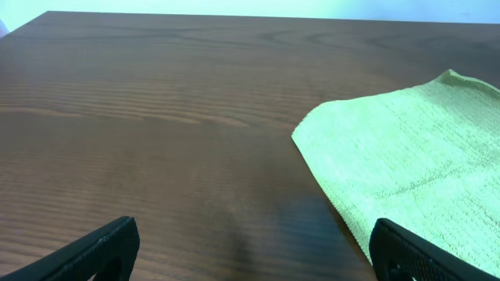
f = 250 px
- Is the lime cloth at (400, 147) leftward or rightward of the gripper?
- Right.
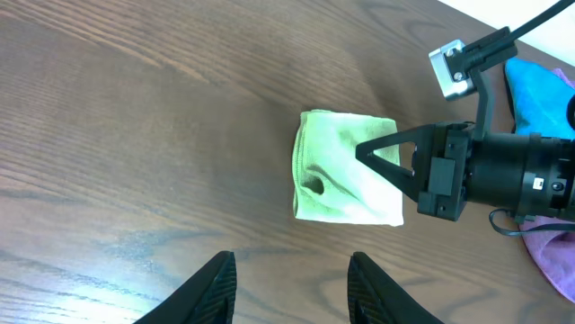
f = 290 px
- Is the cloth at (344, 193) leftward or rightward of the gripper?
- Right.
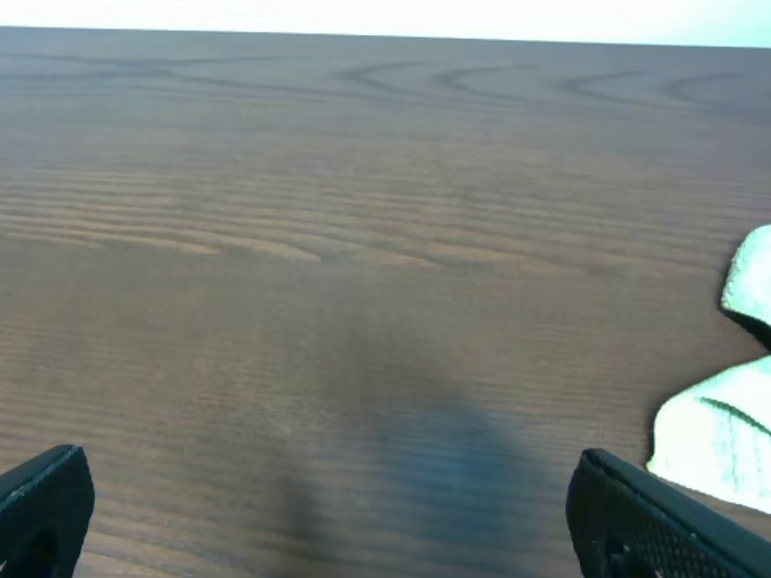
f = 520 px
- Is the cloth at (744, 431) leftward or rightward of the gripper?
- Right.
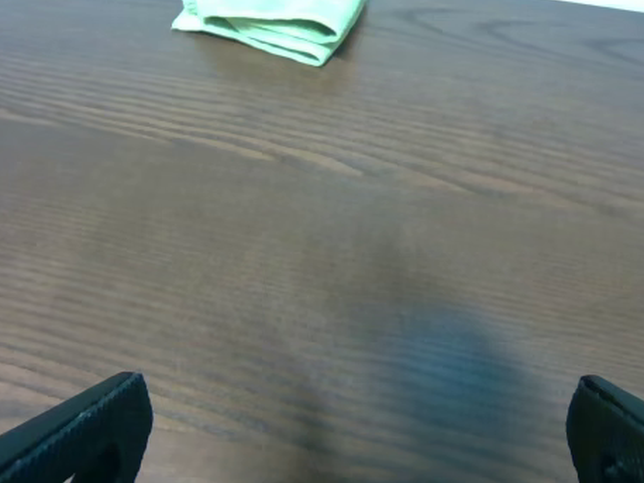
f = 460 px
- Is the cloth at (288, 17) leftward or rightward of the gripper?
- Left.
